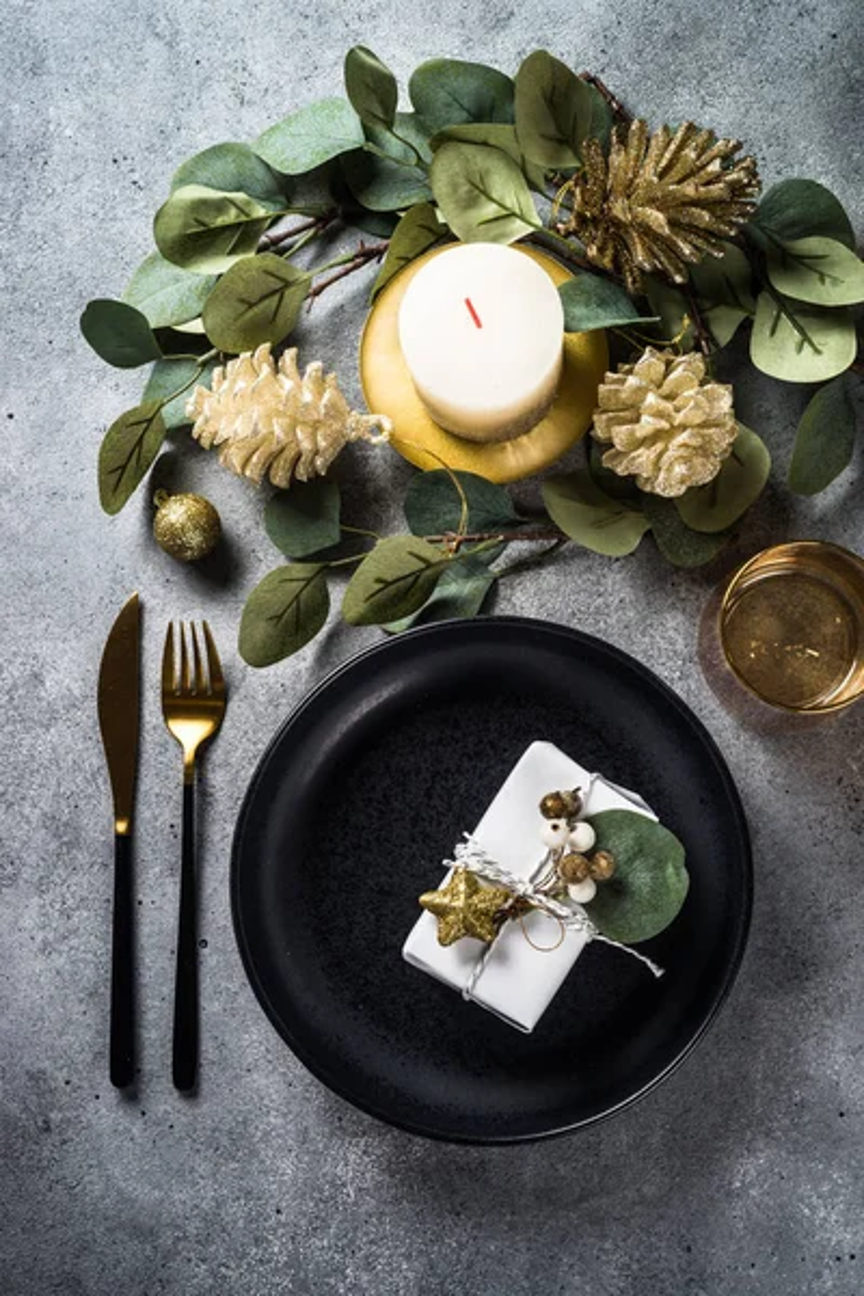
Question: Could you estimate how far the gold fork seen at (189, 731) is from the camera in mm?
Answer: 908 millimetres

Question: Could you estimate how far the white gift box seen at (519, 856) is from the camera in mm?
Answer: 843 millimetres

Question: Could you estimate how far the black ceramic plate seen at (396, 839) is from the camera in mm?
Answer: 880 millimetres

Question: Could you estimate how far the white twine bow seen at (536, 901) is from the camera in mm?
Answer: 827 millimetres

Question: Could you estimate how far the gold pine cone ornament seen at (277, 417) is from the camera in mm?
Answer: 837 millimetres

